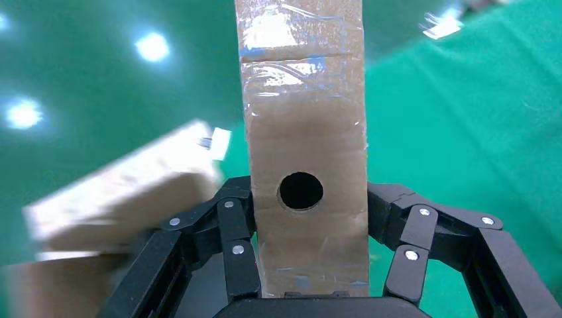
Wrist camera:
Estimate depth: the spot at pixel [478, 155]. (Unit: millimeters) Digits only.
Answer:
604
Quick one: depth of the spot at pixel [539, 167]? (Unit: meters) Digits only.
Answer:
0.598
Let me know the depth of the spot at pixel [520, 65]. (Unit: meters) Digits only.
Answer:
0.641
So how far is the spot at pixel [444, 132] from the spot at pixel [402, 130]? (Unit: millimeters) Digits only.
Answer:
89
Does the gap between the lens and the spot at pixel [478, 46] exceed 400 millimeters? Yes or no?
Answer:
Yes.
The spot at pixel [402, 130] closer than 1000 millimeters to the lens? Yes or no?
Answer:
Yes.
